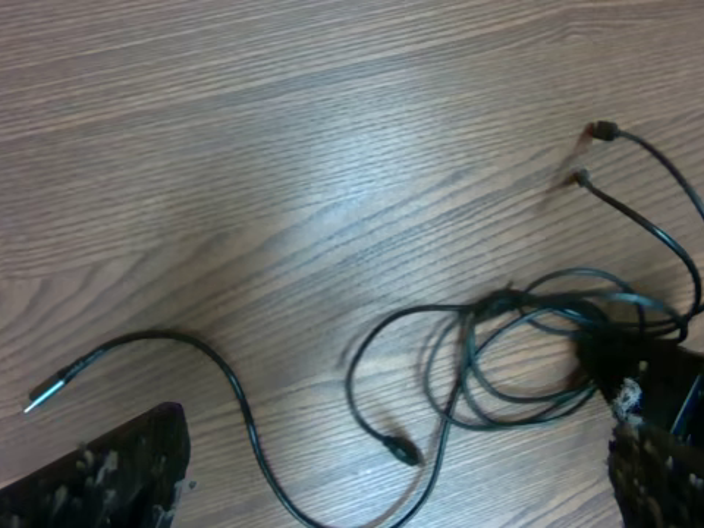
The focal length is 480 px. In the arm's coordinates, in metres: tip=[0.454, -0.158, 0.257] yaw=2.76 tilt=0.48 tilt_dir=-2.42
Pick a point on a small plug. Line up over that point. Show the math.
Small plug: at (399, 446)
Spot straight below the gripper: (323, 300)
Error right in the picture: about 0.058 m
Error up in the picture: about -0.115 m
Picture right, in the arm's axes = (cos(yaw), sin(yaw)) = (cos(2.76), sin(2.76)) = (-0.928, 0.372)
Picture up, in the arm's axes = (-sin(yaw), cos(yaw)) = (-0.372, -0.928)
Move = error right * picture right + error up * picture up = 0.058 * (-0.928, 0.372) + (-0.115) * (-0.372, -0.928) = (-0.011, 0.128) m
New position = tip + move = (0.454, -0.158) + (-0.011, 0.128) = (0.443, -0.030) m
Distance to move = sqrt((-0.011)^2 + 0.128^2) = 0.128 m
Lined up already (within 0.02 m)? 0.128 >= 0.02, so no
